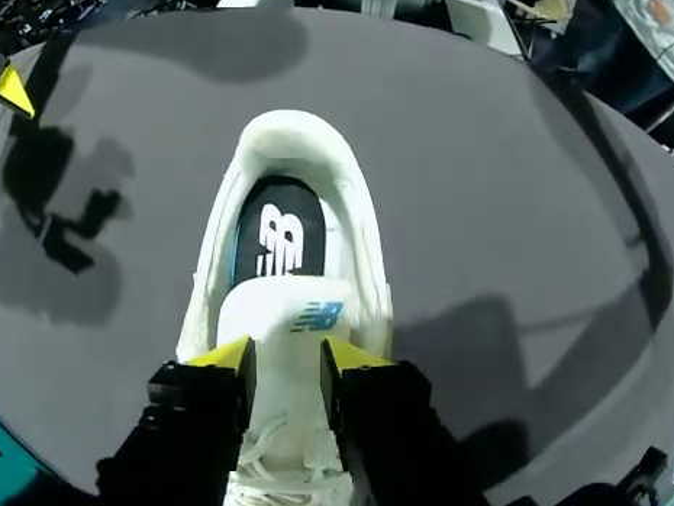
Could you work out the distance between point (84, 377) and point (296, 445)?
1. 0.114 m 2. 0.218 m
2

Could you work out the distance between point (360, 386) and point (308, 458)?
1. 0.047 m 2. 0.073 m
2

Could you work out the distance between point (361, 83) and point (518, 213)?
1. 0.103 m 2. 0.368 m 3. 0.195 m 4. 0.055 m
3

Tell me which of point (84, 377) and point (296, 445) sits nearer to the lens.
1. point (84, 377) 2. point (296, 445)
2

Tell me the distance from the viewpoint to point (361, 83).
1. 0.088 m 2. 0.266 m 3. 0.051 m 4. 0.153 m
2

